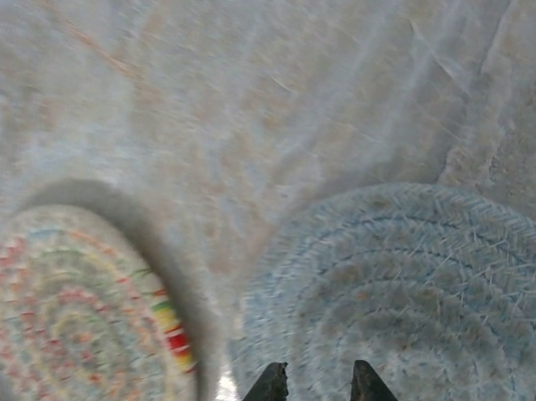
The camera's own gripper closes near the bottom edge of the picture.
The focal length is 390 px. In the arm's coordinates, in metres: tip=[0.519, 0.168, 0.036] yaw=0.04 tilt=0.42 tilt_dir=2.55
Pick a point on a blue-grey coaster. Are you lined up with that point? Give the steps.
Blue-grey coaster: pixel (426, 329)
Where the gripper would land: (338, 352)
Error right in the image ≈ 0.023 m
Error up in the image ≈ 0.010 m
Image right, in the arm's axes = (cos(yaw), sin(yaw)) = (cos(0.04), sin(0.04)) = (0.999, 0.040)
Image up, in the arm's axes = (-sin(yaw), cos(yaw)) = (-0.040, 0.999)
Move = error right * image right + error up * image up = 0.023 * (0.999, 0.040) + 0.010 * (-0.040, 0.999) = (0.023, 0.011) m
Goal = tip + move = (0.519, 0.168) + (0.023, 0.011) = (0.542, 0.179) m
Distance to move = sqrt(0.023^2 + 0.011^2) = 0.025 m
Lined up (within 0.02 m)? 0.025 >= 0.02, so no
